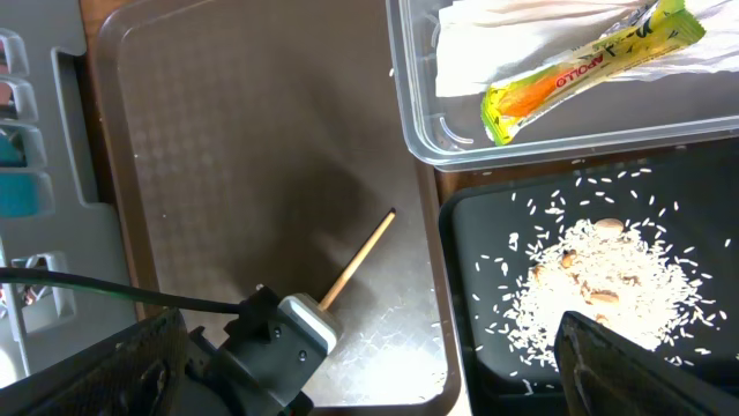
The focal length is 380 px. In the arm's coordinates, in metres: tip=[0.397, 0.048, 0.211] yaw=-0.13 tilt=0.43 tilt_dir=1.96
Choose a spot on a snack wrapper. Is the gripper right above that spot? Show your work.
Snack wrapper: pixel (663, 30)
Where the gripper would land: (427, 235)
Gap right in the image: about 0.144 m
Gap up in the image: about 0.134 m
Image right, in the arm's axes = (cos(yaw), sin(yaw)) = (cos(-0.13), sin(-0.13)) = (0.992, -0.130)
Image up, in the arm's axes = (-sin(yaw), cos(yaw)) = (0.130, 0.992)
Move = gap right * image right + gap up * image up = 0.144 * (0.992, -0.130) + 0.134 * (0.130, 0.992) = (0.160, 0.114) m
New position = tip + move = (0.397, 0.048) + (0.160, 0.114) = (0.557, 0.162) m
Distance to move = sqrt(0.160^2 + 0.114^2) = 0.196 m
Lined up (within 0.02 m)? 0.196 >= 0.02, so no
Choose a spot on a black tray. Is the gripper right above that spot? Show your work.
Black tray: pixel (694, 177)
Where the gripper would land: (427, 235)
Gap right in the image: about 0.183 m
Gap up in the image: about 0.046 m
Image right, in the arm's axes = (cos(yaw), sin(yaw)) = (cos(-0.13), sin(-0.13)) = (0.992, -0.130)
Image up, in the arm's axes = (-sin(yaw), cos(yaw)) = (0.130, 0.992)
Move = gap right * image right + gap up * image up = 0.183 * (0.992, -0.130) + 0.046 * (0.130, 0.992) = (0.188, 0.022) m
New position = tip + move = (0.397, 0.048) + (0.188, 0.022) = (0.585, 0.070) m
Distance to move = sqrt(0.188^2 + 0.022^2) = 0.189 m
Lined up (within 0.02 m)? 0.189 >= 0.02, so no
